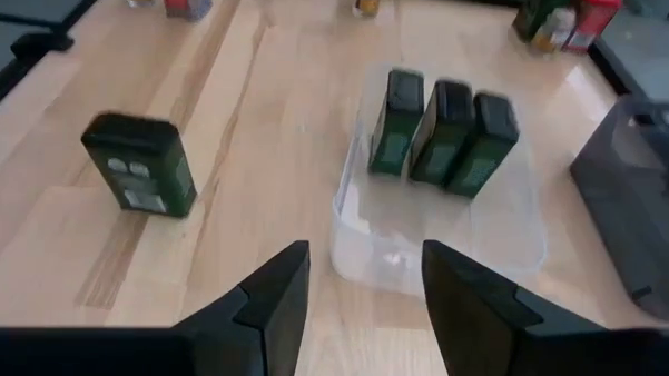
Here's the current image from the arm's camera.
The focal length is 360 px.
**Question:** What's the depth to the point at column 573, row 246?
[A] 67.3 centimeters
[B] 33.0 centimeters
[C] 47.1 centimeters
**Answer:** B

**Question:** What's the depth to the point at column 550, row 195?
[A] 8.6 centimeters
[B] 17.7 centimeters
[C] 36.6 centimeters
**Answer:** C

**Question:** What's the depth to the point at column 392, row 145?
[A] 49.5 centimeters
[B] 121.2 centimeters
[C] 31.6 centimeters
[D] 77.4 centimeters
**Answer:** C

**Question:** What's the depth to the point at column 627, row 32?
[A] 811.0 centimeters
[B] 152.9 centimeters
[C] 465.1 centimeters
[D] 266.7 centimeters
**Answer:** D

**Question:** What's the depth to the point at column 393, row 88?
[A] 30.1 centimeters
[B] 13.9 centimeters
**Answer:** A

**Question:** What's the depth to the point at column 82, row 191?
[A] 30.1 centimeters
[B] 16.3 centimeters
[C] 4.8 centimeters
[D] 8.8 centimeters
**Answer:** A

